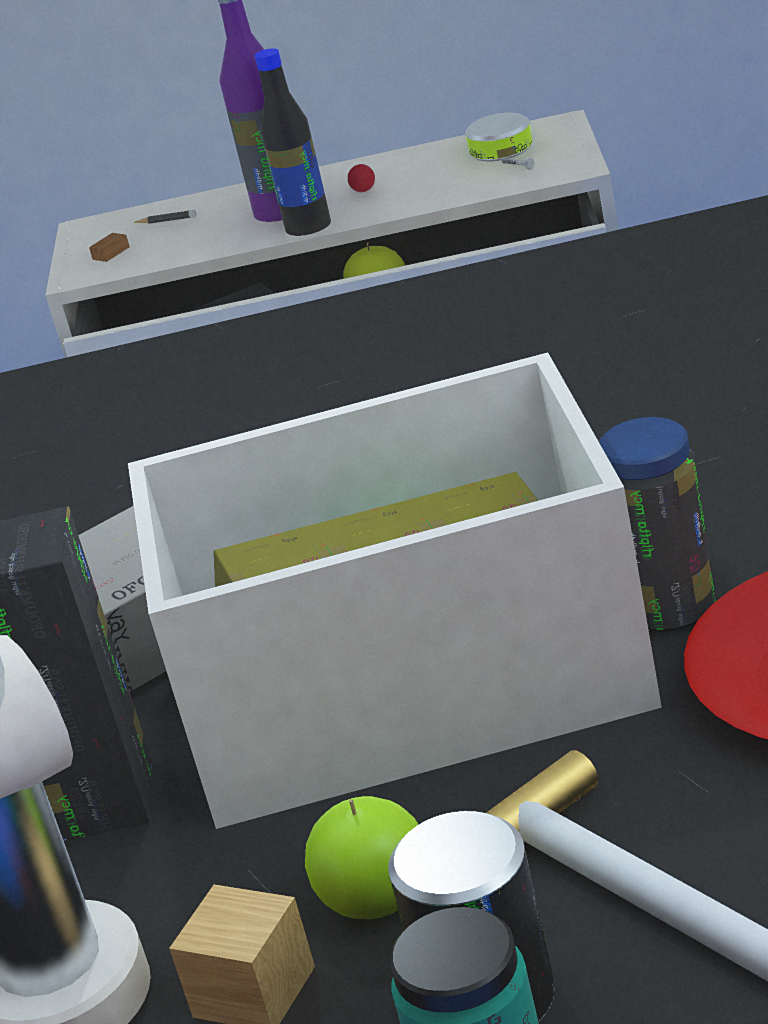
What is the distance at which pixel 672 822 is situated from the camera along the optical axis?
1292mm

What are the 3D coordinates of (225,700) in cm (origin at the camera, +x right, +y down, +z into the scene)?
(-9.9, 11.8, 133.1)

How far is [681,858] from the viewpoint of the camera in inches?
49.71

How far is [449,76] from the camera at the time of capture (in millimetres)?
3619

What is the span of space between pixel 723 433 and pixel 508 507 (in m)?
0.316

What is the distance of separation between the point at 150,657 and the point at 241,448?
0.586 feet

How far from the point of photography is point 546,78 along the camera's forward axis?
11.913 ft

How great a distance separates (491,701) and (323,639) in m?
0.123

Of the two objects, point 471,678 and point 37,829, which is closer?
point 37,829

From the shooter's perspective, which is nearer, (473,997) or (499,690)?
(473,997)

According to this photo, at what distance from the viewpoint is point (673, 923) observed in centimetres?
119.9

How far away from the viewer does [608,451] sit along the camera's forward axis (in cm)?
140.9

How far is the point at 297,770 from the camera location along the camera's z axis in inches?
53.78

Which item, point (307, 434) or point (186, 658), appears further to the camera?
point (307, 434)

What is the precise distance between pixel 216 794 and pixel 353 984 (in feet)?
0.614

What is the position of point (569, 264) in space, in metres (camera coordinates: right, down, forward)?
(0.174, -0.232, 1.996)

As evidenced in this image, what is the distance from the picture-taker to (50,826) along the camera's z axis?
3.914ft
